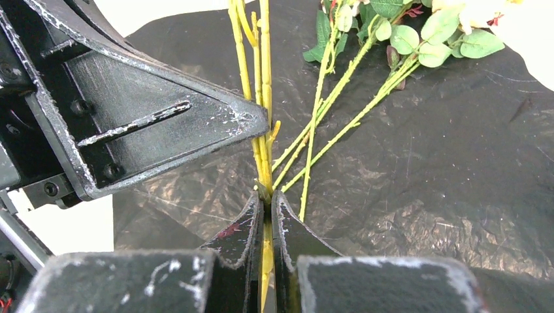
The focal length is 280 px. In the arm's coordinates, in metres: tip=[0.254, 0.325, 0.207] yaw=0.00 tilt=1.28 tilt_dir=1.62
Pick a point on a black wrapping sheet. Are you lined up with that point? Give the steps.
Black wrapping sheet: at (432, 186)
Spot straight below the gripper: (269, 197)
Error right in the image ~ 0.153 m
Error up in the image ~ 0.057 m
Image right, in the arm's axes = (cos(yaw), sin(yaw)) = (cos(0.00), sin(0.00)) = (1.000, 0.000)
Image up, in the arm's axes = (-sin(yaw), cos(yaw)) = (0.000, 1.000)
Move = error right * image right + error up * image up = 0.153 * (1.000, 0.000) + 0.057 * (0.000, 1.000) = (0.153, 0.057) m
Target = tip + move = (0.254, 0.325) + (0.153, 0.057) = (0.407, 0.382) m
Length of the move = sqrt(0.153**2 + 0.057**2) = 0.163 m
Lined up (within 0.02 m)? 0.163 >= 0.02, so no
